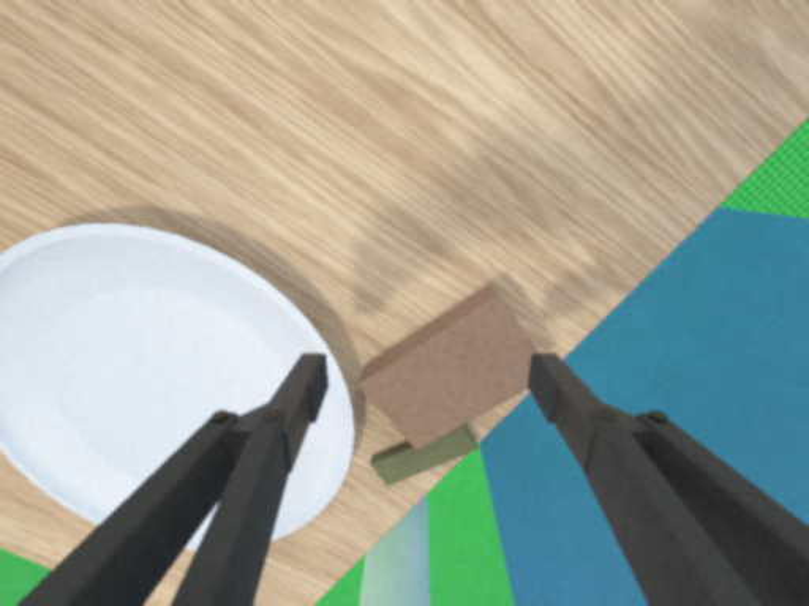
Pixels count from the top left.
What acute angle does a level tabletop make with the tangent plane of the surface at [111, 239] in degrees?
33°.
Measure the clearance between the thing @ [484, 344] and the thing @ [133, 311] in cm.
0.7cm.
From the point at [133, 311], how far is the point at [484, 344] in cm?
18.1cm.
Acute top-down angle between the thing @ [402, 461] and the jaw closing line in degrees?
30°.
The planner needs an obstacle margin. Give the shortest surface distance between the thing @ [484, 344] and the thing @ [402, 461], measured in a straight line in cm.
0.6cm.
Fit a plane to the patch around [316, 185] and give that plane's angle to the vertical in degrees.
90°.
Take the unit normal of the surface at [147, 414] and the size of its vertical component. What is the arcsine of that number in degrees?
90°.
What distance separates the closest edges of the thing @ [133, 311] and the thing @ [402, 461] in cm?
1.5cm.
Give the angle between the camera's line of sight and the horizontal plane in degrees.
69°.
